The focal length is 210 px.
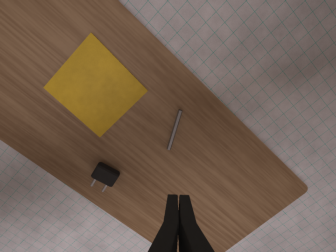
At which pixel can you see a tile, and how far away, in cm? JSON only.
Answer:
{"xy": [95, 85], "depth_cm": 27.9}

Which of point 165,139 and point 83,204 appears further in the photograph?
point 83,204

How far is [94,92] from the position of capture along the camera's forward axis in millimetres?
282

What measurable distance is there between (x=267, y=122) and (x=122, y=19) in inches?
9.28

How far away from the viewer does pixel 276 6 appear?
25.2cm

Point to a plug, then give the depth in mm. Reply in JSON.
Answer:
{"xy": [104, 175], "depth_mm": 312}

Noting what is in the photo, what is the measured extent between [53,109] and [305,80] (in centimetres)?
34.1

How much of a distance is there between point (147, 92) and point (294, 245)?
0.374m

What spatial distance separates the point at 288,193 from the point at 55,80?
38.5 cm

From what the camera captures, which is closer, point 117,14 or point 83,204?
point 117,14

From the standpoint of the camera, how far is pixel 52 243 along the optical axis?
1.238 feet

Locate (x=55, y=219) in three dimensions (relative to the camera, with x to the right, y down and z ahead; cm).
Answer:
(-19.1, 15.9, 36.0)

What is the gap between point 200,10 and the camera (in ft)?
0.833

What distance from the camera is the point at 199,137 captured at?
0.307 meters

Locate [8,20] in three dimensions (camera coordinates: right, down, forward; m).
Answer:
(-0.192, -0.126, 0.255)

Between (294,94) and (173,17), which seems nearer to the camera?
(173,17)

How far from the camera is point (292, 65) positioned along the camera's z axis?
0.903 feet

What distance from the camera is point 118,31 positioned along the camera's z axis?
259 millimetres

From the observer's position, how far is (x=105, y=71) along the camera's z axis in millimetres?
273
